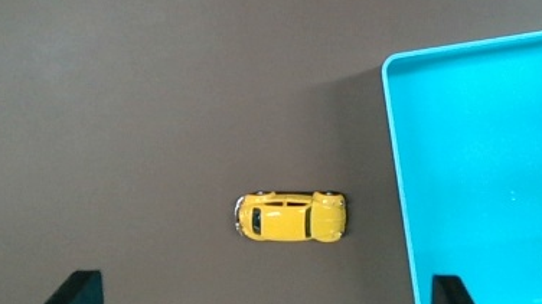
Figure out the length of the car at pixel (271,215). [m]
Approximately 0.108 m
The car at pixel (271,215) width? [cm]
Approximately 4.7 cm
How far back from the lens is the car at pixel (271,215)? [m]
Approximately 0.537 m
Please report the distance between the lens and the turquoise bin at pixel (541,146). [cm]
Approximately 55.5 cm
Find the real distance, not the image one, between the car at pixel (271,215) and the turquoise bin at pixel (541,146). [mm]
Approximately 276 mm
